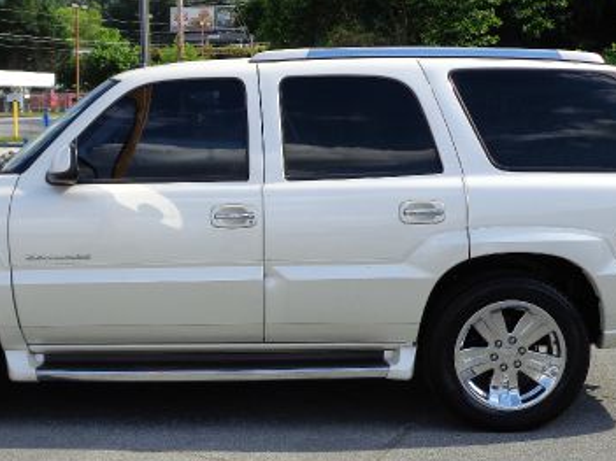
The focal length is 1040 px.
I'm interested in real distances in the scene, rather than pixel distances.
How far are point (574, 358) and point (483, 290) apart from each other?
581 millimetres

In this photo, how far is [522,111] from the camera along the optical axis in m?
5.43

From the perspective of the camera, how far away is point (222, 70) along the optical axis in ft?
17.5

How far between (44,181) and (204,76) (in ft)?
3.19

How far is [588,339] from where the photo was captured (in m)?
5.38

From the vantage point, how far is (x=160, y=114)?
5.27 meters

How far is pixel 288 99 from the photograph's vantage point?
5317 mm

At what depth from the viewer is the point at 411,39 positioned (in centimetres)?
3011

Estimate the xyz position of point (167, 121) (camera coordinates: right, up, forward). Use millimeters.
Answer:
(-714, 553, 5265)

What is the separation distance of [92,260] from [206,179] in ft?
2.27

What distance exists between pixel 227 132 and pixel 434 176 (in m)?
1.06

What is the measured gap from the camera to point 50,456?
16.1 feet

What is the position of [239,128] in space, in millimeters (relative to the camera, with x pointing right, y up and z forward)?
(-348, 516, 5266)

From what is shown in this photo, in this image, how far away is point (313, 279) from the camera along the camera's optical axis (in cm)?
514

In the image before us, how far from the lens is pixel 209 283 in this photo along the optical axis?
5107 millimetres

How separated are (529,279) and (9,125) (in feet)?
182

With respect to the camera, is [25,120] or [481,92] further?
[25,120]

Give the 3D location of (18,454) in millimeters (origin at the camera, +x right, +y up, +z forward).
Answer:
(-1389, -1078, 4915)

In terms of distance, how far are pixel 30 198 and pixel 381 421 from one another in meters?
2.17

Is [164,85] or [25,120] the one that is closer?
[164,85]
